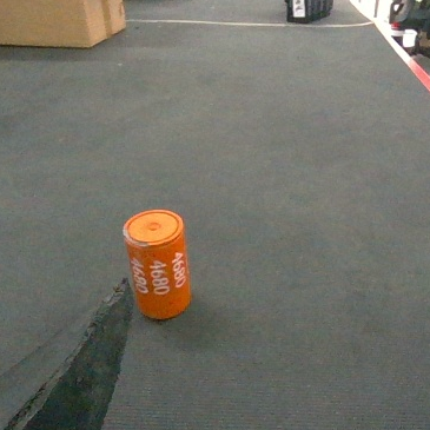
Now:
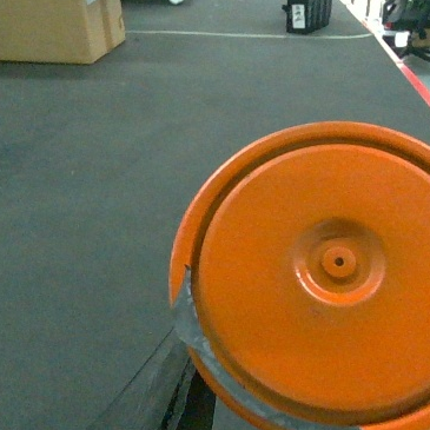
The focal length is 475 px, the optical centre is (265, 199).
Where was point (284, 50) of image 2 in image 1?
[283, 36]
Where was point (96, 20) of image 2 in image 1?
[95, 5]
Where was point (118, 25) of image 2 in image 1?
[118, 11]
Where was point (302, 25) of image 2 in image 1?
[302, 14]
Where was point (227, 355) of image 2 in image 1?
moved
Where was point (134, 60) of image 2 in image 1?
[133, 45]
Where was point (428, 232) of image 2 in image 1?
moved
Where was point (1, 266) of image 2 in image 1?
out of view
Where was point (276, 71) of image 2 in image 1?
[273, 54]
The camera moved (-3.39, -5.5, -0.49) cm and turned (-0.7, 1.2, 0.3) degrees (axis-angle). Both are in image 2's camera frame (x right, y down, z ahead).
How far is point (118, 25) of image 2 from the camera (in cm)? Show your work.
Match in image 1: (118, 11)
Lens distortion: small
Without the rotation = (118, 11) rotated by (0.7, -1.2, -0.3) degrees = (105, 4)
Parallax in y = 4 - 25 = -21 px
Pixels from centre = 4 - 199 = -195 px
Depth = (focal length × move down - pixels from centre × move ahead) / parallax = (475 × (-5.5) - (-195) × (-0.49)) / (-21) = (-2612.5 - 95.55) / (-21) = -2708.05 / (-21) = 129.0 cm
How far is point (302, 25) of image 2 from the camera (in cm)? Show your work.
Match in image 1: (302, 14)
Lens distortion: small
Without the rotation = (302, 14) rotated by (0.7, -1.2, -0.3) degrees = (291, 7)
Parallax in y = 7 - 25 = -18 px
Pixels from centre = 7 - 199 = -192 px
Depth = (focal length × move down - pixels from centre × move ahead) / parallax = (475 × (-5.5) - (-192) × (-0.49)) / (-18) = (-2612.5 - 94.08) / (-18) = -2706.58 / (-18) = 150.4 cm
